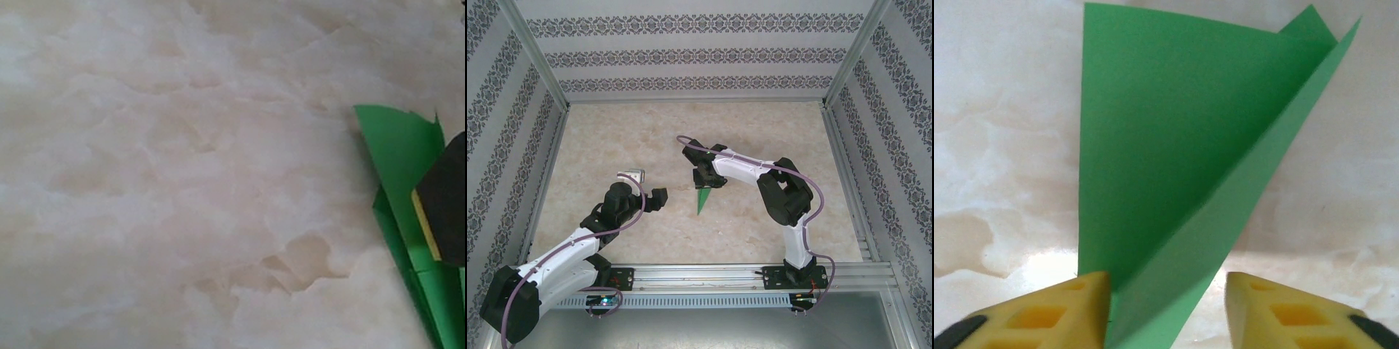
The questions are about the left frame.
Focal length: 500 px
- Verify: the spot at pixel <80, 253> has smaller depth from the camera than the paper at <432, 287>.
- yes
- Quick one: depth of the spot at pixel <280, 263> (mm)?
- approx. 243 mm
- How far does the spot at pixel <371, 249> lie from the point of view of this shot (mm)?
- approx. 266 mm
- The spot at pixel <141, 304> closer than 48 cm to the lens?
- yes
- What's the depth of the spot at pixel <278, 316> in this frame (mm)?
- approx. 227 mm
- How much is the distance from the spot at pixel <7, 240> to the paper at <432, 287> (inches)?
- approx. 8.1 in
